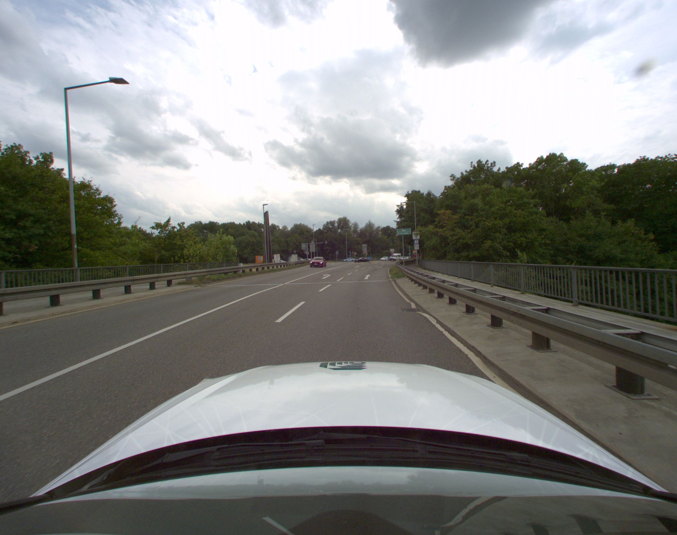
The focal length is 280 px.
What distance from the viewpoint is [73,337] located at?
17.5ft

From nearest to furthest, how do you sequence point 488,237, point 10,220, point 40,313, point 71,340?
point 71,340 < point 40,313 < point 10,220 < point 488,237

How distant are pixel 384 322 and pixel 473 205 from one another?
28.2 metres

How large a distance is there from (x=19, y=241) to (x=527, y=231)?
3486 centimetres

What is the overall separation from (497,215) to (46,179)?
31963 millimetres

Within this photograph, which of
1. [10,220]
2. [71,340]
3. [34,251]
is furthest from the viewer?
[34,251]

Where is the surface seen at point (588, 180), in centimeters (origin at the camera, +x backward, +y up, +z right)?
(-3710, 1149, 3338)

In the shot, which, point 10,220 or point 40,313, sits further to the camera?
point 10,220

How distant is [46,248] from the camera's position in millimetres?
12730

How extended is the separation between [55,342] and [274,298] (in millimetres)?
5780

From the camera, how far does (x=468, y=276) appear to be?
14839 mm

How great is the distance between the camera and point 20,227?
11571mm

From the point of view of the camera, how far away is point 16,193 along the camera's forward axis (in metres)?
11.5

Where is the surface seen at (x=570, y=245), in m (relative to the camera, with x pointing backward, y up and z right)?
(-27.62, 2.14, 22.81)

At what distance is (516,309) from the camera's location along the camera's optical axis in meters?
4.27

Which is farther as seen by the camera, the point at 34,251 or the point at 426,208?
the point at 426,208

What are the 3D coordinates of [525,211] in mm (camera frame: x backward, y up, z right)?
(-30536, 6072, 20418)

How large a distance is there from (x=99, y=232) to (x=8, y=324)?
1095cm

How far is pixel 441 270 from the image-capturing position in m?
21.1

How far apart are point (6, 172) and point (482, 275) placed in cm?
2028

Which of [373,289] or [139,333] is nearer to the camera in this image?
[139,333]

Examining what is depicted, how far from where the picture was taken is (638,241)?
27875 millimetres

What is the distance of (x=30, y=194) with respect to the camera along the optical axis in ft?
39.9
